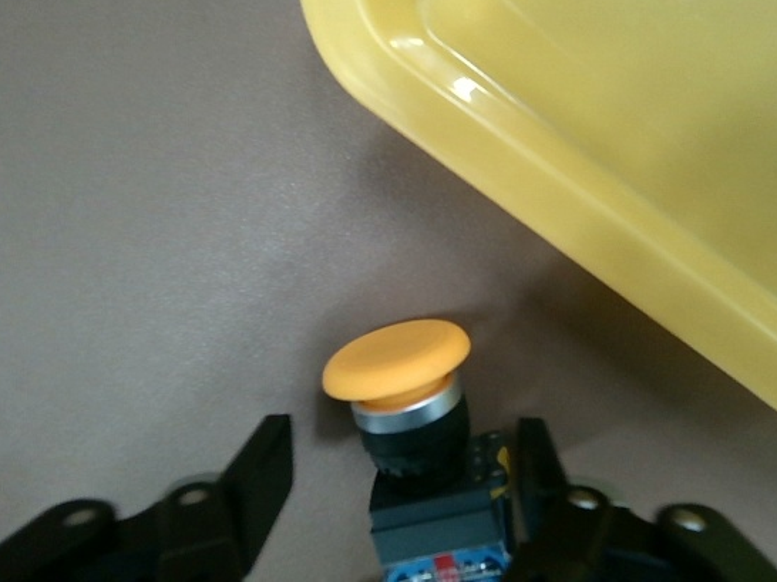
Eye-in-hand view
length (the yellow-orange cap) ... 3.9 cm.
